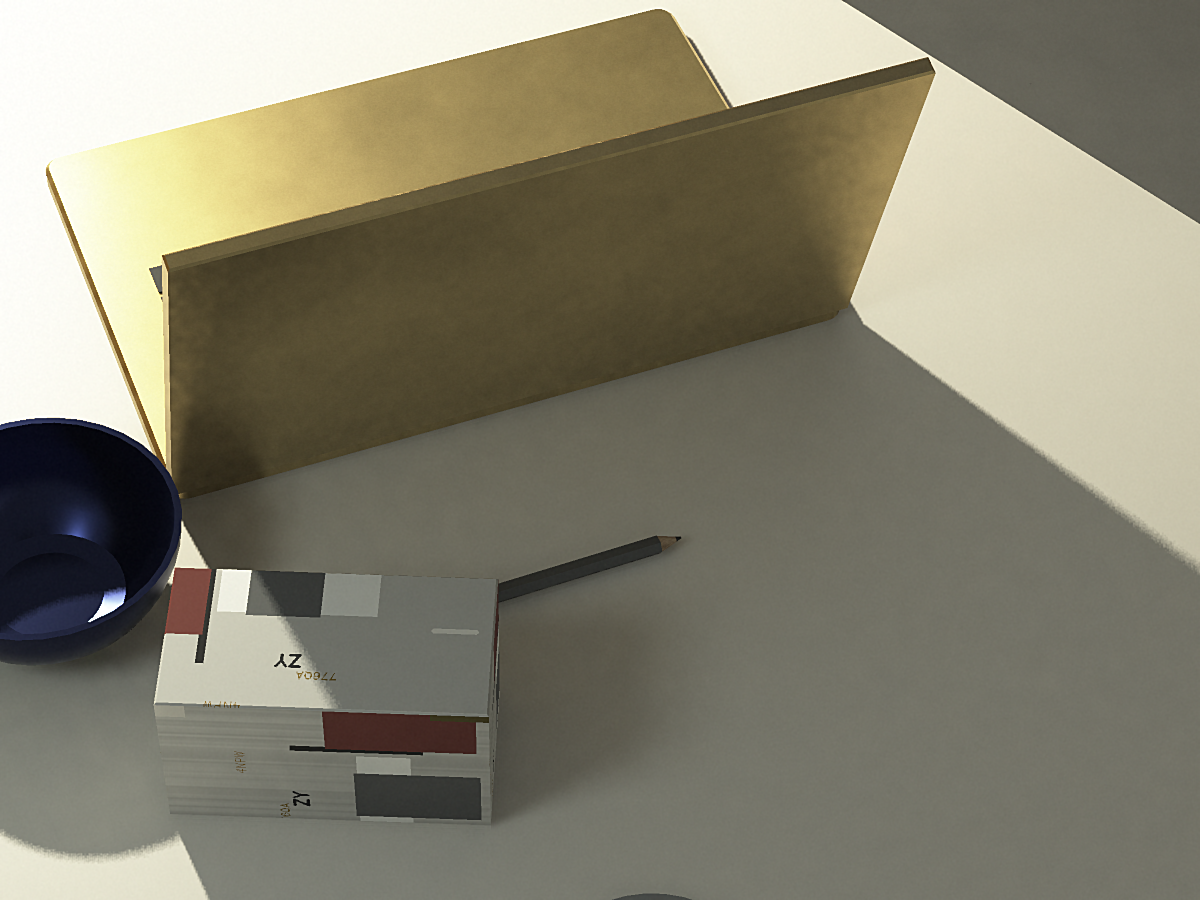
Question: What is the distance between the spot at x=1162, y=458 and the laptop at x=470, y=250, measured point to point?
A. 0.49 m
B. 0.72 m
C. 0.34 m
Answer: C. 0.34 m

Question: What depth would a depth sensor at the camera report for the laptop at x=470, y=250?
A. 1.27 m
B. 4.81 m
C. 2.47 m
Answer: A. 1.27 m

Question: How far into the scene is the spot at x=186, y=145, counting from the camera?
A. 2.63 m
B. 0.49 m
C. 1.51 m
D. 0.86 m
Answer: C. 1.51 m

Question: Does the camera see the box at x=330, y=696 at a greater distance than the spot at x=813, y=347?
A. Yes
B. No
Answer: B. No

